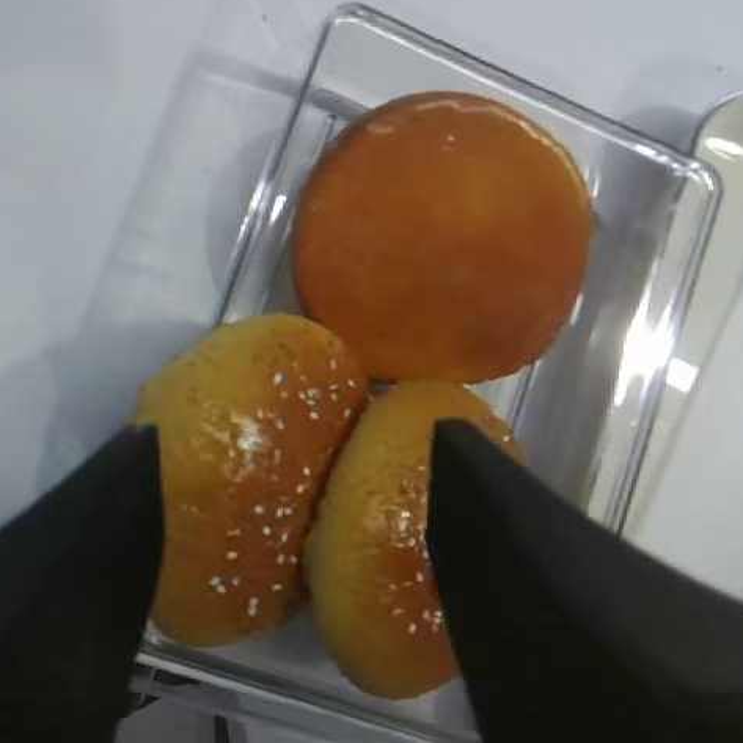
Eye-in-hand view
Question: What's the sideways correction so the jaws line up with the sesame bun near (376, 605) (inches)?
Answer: The lateral move that lines the hand up with the sesame bun near (376, 605) is 0.9 in right.

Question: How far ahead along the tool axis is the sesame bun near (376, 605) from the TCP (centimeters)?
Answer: For the fingertips to be even with the sesame bun near (376, 605), the arm must advance 5.5 cm.

